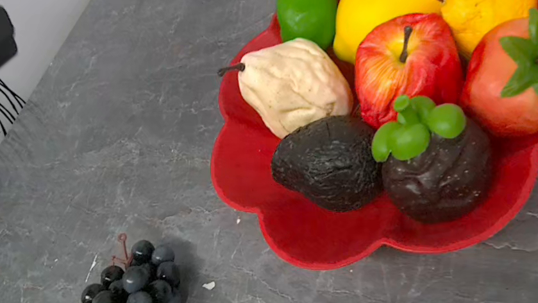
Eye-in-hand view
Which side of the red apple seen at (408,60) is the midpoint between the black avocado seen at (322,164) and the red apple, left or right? Left
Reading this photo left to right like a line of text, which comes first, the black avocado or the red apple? The black avocado
